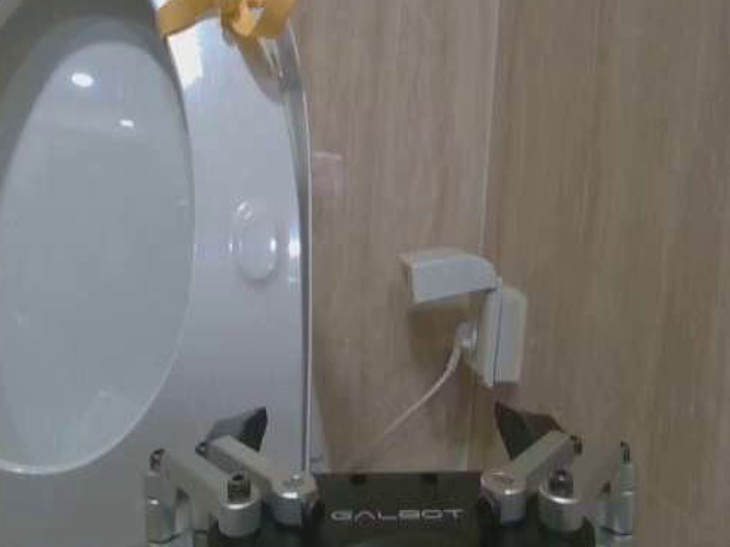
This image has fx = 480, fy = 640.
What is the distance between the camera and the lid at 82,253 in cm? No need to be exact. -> That's 39 centimetres.
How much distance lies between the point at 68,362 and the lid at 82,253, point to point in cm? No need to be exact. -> The distance is about 7 centimetres.
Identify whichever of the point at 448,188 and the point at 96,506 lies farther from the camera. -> It's the point at 448,188.
